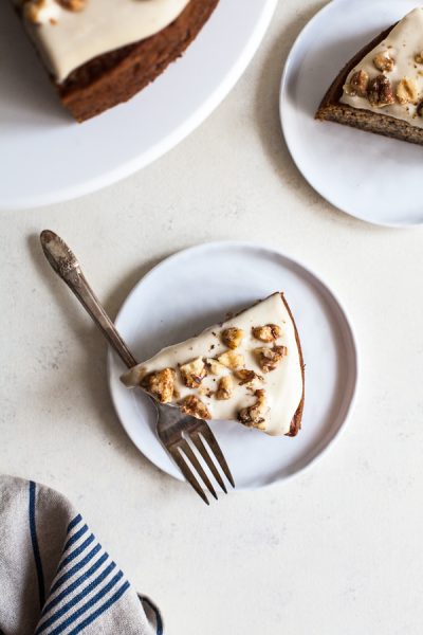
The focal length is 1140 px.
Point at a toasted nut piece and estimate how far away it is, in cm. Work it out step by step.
Location: (255, 413)
Opposite edges: (249, 427), (263, 391)
Span in the image = sqrt((263 - 249)**2 + (427 - 391)**2) = 39 px
Actual span ~ 2.0 cm
Distance = focal length * actual span / span in the image = 1140 * 2.0 / 39 = 58.5 cm
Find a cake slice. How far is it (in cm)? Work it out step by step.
Location: (234, 372)
Opposite edges: (124, 382), (301, 363)
Span in the image = sqrt((301 - 124)**2 + (382 - 363)**2) = 178 px
Actual span ~ 9.4 cm
Distance = focal length * actual span / span in the image = 1140 * 9.4 / 178 = 60.2 cm
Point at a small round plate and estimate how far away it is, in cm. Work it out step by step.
Location: (207, 304)
Opposite edges: (150, 272), (334, 435)
Span in the image = sqrt((334 - 150)**2 + (435 - 272)**2) = 246 px
Actual span ~ 13.7 cm
Distance = focal length * actual span / span in the image = 1140 * 13.7 / 246 = 63.5 cm
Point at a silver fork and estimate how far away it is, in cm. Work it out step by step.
Location: (165, 414)
Opposite edges: (42, 232), (224, 492)
Span in the image = sqrt((224 - 42)**2 + (492 - 232)**2) = 317 px
Actual span ~ 17.3 cm
Distance = focal length * actual span / span in the image = 1140 * 17.3 / 317 = 62.2 cm
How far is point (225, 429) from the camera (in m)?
0.637
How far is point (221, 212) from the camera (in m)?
0.638
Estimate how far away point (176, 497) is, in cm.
64.8
